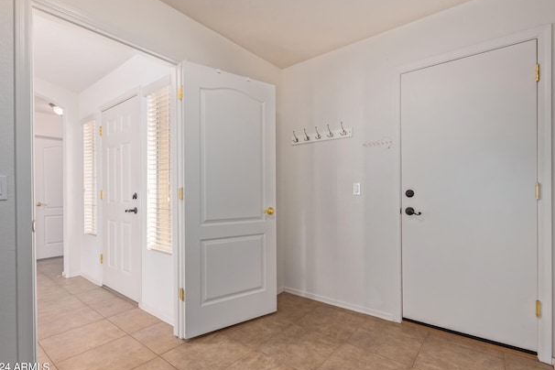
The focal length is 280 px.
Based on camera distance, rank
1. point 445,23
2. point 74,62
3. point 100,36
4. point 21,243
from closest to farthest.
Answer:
point 21,243 → point 100,36 → point 445,23 → point 74,62

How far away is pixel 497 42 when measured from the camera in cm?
203

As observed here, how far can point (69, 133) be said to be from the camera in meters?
3.83

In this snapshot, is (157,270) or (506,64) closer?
(506,64)

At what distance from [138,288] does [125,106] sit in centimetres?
190

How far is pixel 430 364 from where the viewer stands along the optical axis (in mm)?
1855

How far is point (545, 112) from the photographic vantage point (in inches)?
73.3

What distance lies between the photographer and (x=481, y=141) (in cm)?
209

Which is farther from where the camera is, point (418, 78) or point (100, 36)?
point (418, 78)

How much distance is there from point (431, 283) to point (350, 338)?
800 mm

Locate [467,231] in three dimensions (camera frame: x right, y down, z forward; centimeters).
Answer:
(145, 35, 215)

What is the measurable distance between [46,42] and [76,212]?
84.7 inches

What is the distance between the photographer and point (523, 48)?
1949mm

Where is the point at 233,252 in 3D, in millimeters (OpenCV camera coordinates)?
(-384, 581, 2428)

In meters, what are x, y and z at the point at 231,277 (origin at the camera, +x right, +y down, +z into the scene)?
(-0.40, 0.79, 2.40)

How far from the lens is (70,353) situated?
2023mm

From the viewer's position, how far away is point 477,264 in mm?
2101

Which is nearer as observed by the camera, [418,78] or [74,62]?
[418,78]

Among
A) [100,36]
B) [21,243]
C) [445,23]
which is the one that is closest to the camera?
[21,243]

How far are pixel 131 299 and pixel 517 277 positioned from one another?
3.43 metres

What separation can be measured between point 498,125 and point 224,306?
8.20ft

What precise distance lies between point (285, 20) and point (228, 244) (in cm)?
194

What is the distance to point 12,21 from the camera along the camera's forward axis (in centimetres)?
143
